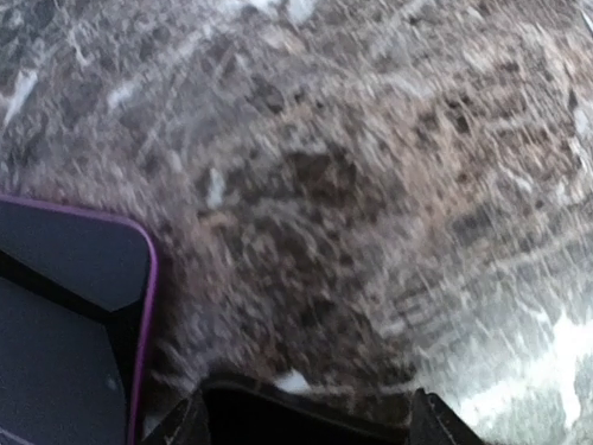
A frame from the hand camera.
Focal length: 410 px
Prompt: the depth at the point at (471, 77)? Measure in cm. Tell me briefly.
Response: The depth is 9.7 cm.

Prompt: What's the depth to the point at (502, 303)? Measure in cm. Tell me briefly.
Response: About 9.9 cm from the camera.

Prompt: Give me the depth of the point at (361, 350). Measure in cm. Tell me briefly.
Response: I'd estimate 10.2 cm.

Prompt: Work out how far the point at (68, 424) is from the camera's viewpoint. Measure in cm. Tell me briefly.
Response: Roughly 8.8 cm from the viewpoint.

